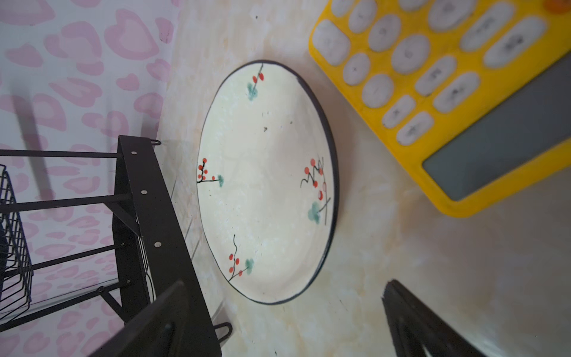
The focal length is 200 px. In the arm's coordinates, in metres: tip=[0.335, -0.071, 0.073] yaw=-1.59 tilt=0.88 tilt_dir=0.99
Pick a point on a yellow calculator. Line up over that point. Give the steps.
Yellow calculator: pixel (448, 92)
Going straight down, the gripper lands at: (347, 253)
Error right in the picture ≈ 0.054 m
Error up in the picture ≈ 0.086 m
Picture right, in the arm's axes = (cos(yaw), sin(yaw)) = (cos(-1.59), sin(-1.59)) = (-0.019, -1.000)
Picture up, in the arm's axes = (-sin(yaw), cos(yaw)) = (1.000, -0.019)
Move = error right * picture right + error up * picture up = 0.054 * (-0.019, -1.000) + 0.086 * (1.000, -0.019) = (0.085, -0.056) m
Goal = tip + move = (0.335, -0.071) + (0.085, -0.056) = (0.420, -0.127) m
Distance to move = sqrt(0.085^2 + (-0.056)^2) = 0.102 m
Lined up before moving (within 0.02 m)? 0.102 >= 0.02, so no
